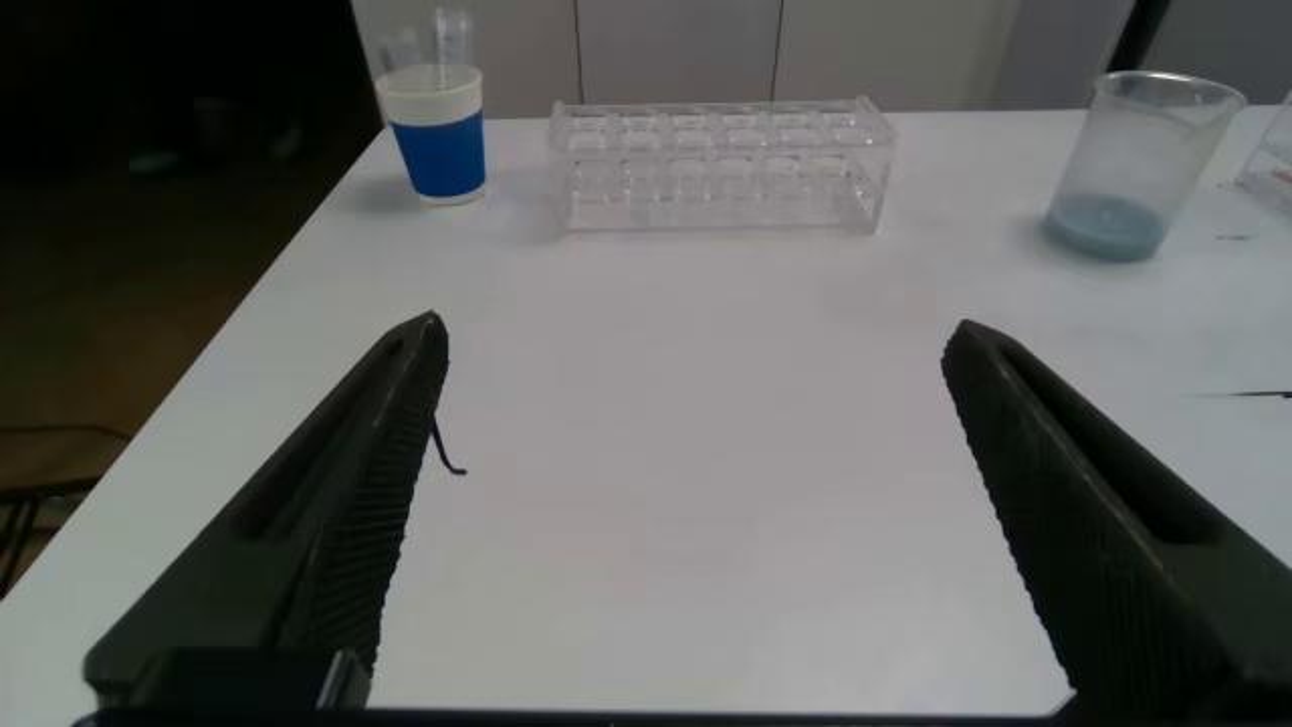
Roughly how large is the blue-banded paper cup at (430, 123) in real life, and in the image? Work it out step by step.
Physical span: about 10.1 cm
Edge pixels: (428, 64), (433, 202)
Apparent span = sqrt((433 - 428)^2 + (202 - 64)^2) = 138 px
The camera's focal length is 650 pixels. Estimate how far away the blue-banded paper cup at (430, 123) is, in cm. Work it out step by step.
Distance = focal length * physical span / apparent span = 650 * 10.1 / 138 = 47.6 cm
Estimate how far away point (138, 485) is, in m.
0.314
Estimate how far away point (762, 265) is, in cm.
45.0
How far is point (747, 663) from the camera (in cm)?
24.6
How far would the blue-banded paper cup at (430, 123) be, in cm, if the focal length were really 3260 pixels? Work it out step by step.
Distance = focal length * physical span / apparent span = 3260 * 10.1 / 138 = 238.6 cm
